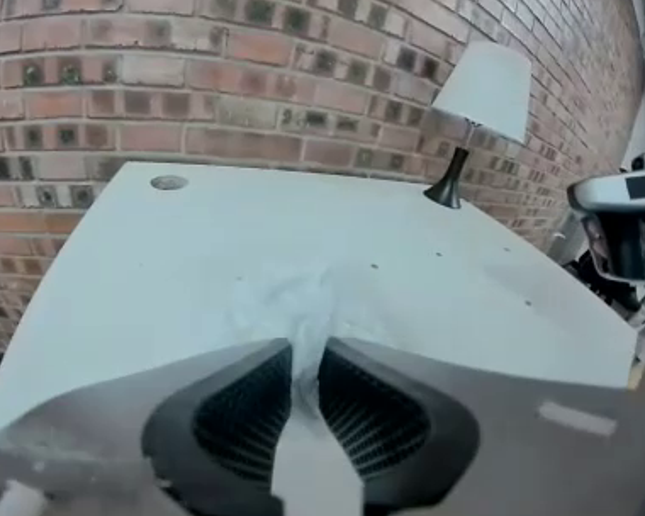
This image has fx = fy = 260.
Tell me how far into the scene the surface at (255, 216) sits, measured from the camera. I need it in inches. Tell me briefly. The depth is 13.2 inches.
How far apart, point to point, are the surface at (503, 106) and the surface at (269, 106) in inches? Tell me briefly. ~18.0 inches
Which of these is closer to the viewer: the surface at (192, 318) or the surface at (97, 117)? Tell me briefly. Looks like the surface at (192, 318).
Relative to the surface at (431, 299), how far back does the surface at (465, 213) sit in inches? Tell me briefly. Depth difference is 11.3 inches.
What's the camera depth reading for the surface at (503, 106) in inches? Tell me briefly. 15.4 inches from the camera.
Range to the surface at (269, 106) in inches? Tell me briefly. It's roughly 16.5 inches from the lens.
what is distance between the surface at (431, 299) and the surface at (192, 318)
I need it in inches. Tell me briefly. Straight line: 9.6 inches.
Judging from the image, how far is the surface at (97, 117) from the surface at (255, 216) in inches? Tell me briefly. They're about 13.8 inches apart.
